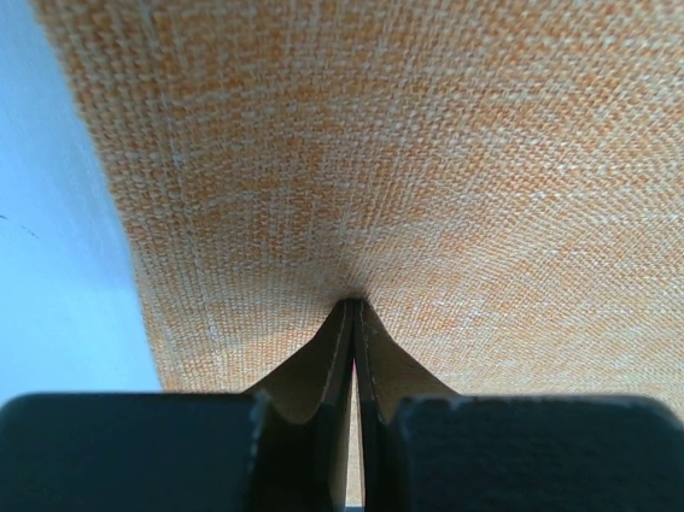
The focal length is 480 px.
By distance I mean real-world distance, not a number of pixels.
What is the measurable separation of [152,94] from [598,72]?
7.7cm

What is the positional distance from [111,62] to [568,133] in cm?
8.4

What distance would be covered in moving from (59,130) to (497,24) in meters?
0.081

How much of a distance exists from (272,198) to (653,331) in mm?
154

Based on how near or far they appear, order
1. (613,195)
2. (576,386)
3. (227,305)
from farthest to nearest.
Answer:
(576,386) > (227,305) > (613,195)

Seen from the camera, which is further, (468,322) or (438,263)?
(468,322)

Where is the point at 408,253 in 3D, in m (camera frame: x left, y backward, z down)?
(-0.017, -0.122, -0.001)

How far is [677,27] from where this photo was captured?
0.249 feet

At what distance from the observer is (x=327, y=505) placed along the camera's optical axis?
0.066m

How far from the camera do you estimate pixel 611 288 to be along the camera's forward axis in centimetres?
14.5

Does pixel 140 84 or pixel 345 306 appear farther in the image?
pixel 345 306

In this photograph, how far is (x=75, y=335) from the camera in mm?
155

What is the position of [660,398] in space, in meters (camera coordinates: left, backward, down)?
(-0.160, -0.230, 0.072)

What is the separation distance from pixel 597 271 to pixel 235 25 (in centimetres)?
12.0

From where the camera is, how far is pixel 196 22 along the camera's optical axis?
0.227ft

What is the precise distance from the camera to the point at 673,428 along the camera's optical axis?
3.1 cm

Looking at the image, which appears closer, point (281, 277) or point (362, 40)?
point (362, 40)

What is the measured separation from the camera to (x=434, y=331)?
0.158 metres

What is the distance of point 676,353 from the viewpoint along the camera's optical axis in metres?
0.189

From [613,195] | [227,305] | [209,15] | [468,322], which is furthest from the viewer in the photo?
[468,322]

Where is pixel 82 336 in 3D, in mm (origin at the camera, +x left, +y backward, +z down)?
(84, -156, 26)

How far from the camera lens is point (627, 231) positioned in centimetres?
12.2

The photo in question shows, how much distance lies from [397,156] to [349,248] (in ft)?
0.101
